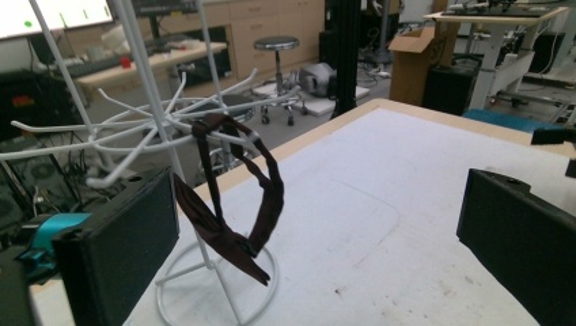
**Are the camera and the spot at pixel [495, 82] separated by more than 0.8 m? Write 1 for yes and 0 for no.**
1

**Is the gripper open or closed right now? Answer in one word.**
Open

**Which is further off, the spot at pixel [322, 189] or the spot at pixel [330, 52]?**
The farther one is the spot at pixel [330, 52].

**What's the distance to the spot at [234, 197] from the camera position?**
About 0.5 m from the camera.

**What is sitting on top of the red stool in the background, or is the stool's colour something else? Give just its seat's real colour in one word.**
Black

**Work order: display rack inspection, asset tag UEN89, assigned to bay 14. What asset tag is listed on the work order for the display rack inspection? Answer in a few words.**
Asset tag UEN89

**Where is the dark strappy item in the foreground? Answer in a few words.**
Hanging on the white wire rack

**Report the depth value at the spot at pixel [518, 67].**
Around 2.2 m.

